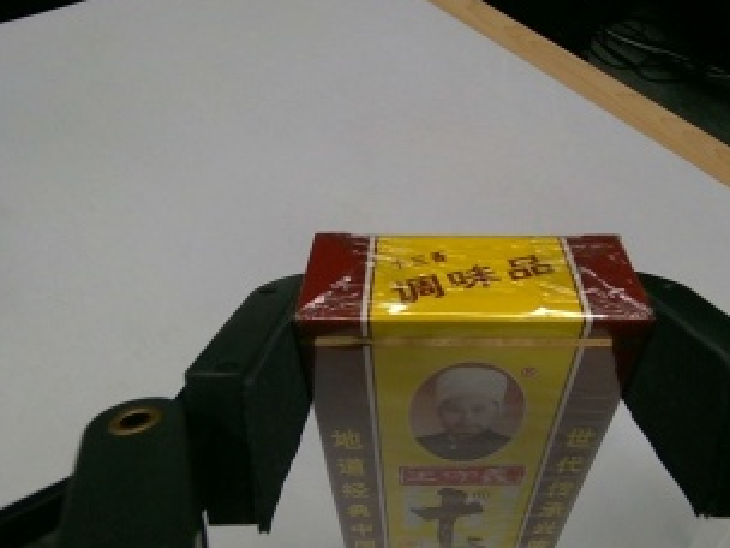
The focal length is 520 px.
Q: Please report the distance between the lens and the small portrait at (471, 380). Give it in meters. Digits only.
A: 0.080
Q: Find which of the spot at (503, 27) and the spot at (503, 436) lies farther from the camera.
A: spot at (503, 27)
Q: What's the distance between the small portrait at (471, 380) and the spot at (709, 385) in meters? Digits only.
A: 0.033
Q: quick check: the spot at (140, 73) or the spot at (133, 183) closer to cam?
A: spot at (133, 183)
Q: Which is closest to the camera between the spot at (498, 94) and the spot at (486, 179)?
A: spot at (486, 179)
